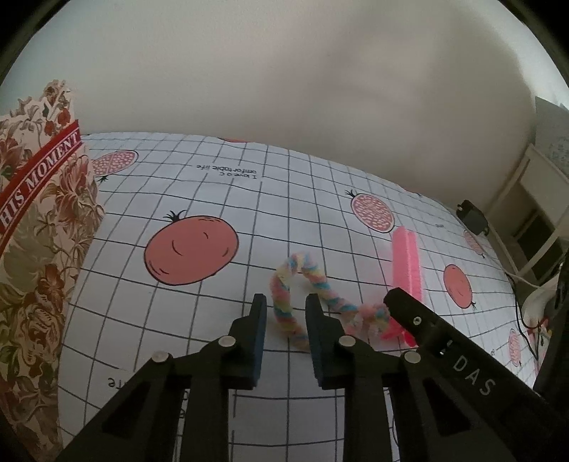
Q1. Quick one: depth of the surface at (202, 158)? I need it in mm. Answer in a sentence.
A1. In this image, the depth of the surface at (202, 158) is roughly 227 mm.

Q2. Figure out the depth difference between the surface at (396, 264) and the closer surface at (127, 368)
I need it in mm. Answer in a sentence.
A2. In this image, the surface at (396, 264) is behind the surface at (127, 368) by roughly 79 mm.

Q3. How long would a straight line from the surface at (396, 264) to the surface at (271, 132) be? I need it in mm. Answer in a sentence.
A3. distance from the surface at (396, 264) to the surface at (271, 132) is roughly 278 mm

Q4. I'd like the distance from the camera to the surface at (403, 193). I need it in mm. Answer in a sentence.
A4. The range from the camera to the surface at (403, 193) is 306 mm.

